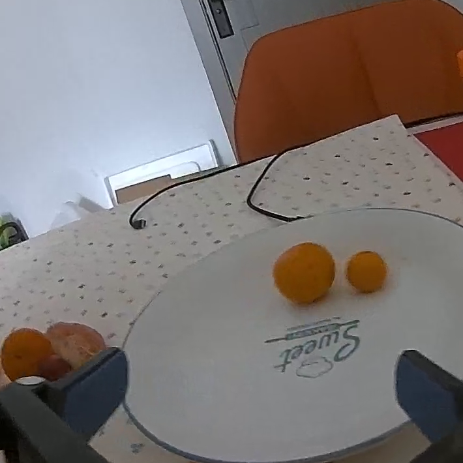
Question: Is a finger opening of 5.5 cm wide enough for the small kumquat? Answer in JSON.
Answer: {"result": true}

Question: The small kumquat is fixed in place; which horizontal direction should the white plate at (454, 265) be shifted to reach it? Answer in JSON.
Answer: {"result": "left"}

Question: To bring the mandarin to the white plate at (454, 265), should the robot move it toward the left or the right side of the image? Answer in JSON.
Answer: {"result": "right"}

